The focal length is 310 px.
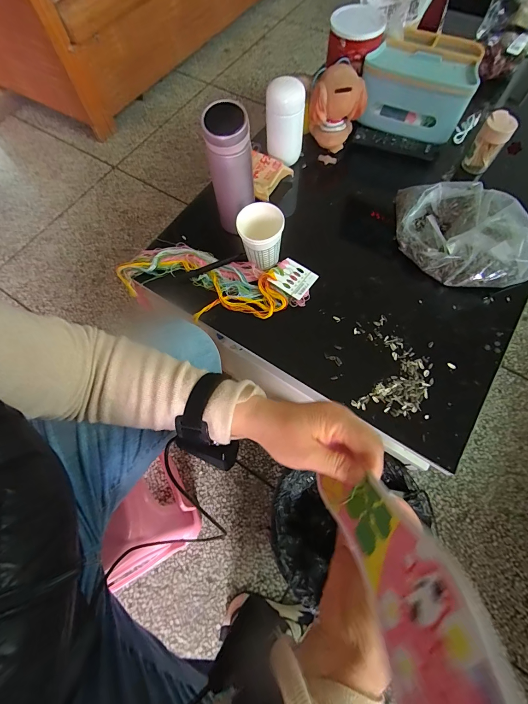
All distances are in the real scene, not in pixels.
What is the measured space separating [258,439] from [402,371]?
0.905 feet

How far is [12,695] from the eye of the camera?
15.9cm

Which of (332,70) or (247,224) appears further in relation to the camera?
(332,70)

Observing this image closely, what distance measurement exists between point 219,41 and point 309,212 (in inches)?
53.75

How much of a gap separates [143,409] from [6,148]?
5.203 feet

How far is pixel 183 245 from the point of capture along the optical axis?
53.9cm

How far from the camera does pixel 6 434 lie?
0.19 metres

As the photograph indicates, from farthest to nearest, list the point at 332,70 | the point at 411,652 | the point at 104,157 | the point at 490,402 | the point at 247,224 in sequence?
1. the point at 104,157
2. the point at 490,402
3. the point at 332,70
4. the point at 247,224
5. the point at 411,652

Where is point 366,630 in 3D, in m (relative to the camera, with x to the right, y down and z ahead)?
(0.074, 0.199, 0.221)

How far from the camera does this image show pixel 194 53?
55.47 inches

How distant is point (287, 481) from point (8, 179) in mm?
1490

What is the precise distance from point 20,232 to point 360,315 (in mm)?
1236

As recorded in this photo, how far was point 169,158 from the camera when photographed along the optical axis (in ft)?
3.88

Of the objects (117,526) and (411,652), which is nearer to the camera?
(411,652)

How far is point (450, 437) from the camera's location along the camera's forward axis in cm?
42.6

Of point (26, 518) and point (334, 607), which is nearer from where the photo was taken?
point (26, 518)

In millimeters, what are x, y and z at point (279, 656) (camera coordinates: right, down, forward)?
(12, 234, 237)

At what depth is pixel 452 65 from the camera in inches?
22.07

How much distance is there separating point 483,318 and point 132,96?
1.55 meters

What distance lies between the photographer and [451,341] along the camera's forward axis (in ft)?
1.57

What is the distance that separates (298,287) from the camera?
509mm

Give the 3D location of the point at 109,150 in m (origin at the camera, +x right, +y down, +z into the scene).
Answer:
(-0.610, -0.796, 1.217)

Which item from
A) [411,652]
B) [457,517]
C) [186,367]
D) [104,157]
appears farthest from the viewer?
[104,157]
